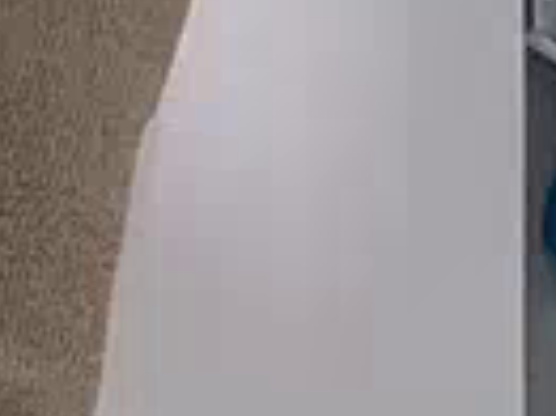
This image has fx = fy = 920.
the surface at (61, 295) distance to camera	8.2 inches
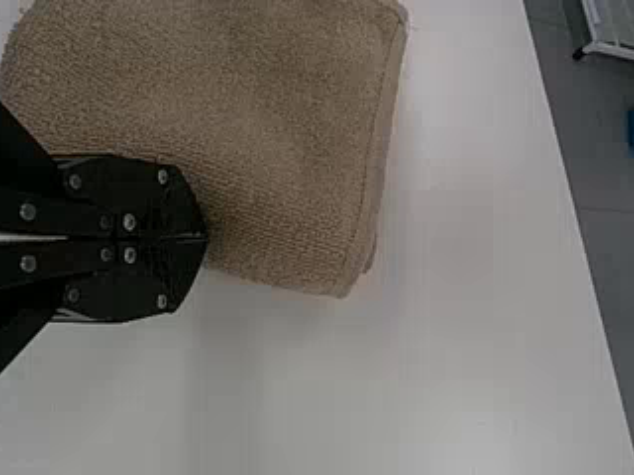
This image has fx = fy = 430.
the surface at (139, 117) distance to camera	7.9 inches
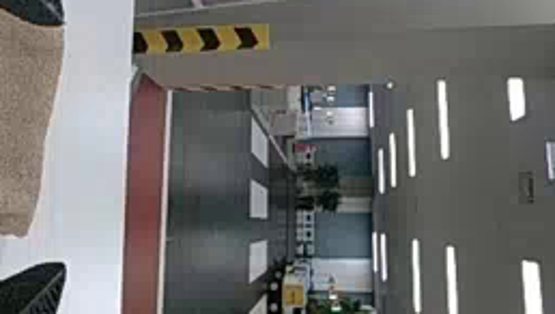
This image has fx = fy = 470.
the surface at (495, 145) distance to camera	187.7 inches
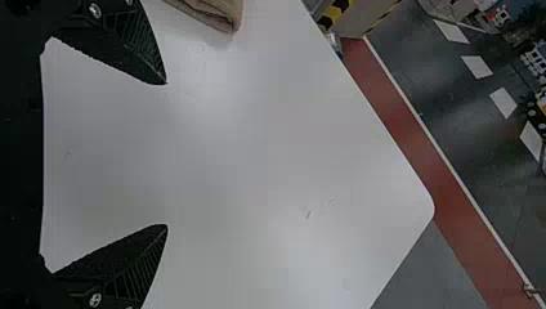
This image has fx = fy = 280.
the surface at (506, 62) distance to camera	349.3 inches
